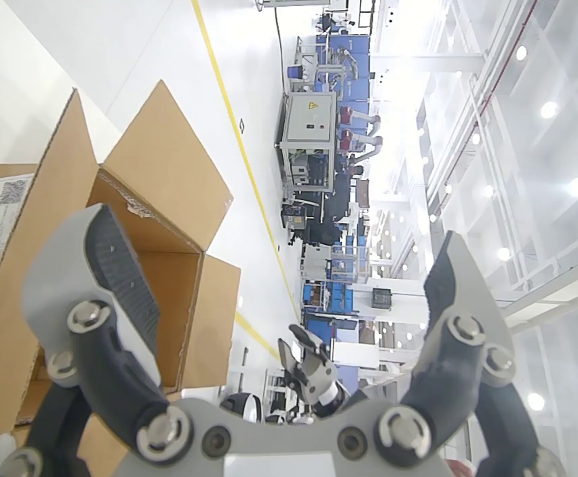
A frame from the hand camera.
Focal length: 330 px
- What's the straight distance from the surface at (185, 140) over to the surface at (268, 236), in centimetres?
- Just about 404.8 centimetres.
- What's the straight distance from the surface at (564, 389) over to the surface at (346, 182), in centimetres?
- Just about 412.7 centimetres.
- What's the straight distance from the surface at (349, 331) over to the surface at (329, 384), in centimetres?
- Just about 694.3 centimetres.
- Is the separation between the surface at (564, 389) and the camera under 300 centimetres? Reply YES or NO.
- NO.
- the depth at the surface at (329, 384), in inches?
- The surface at (329, 384) sits about 21.7 inches away.
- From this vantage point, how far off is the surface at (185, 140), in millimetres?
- I'd say 423 millimetres.
